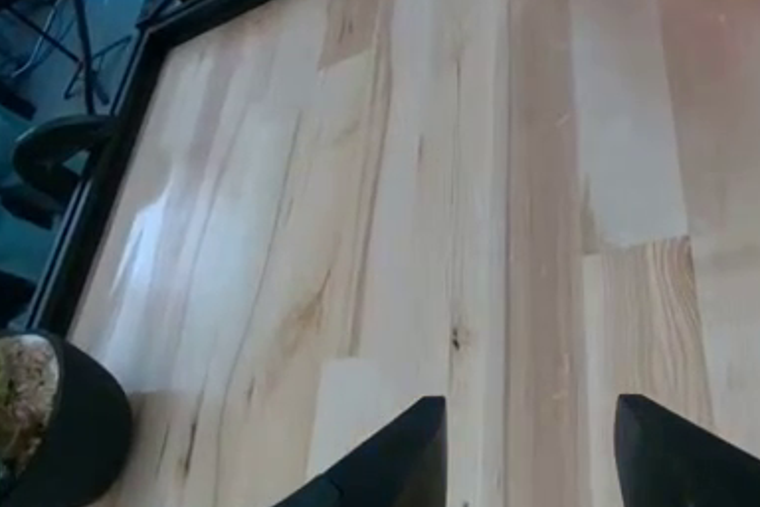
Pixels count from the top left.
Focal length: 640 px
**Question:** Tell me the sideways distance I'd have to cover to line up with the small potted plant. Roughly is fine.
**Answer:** Roughly 22 cm left.

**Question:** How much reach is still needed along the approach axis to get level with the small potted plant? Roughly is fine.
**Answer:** It's 15 cm.

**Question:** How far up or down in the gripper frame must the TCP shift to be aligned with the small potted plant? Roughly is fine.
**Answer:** Target offset 10 cm down.

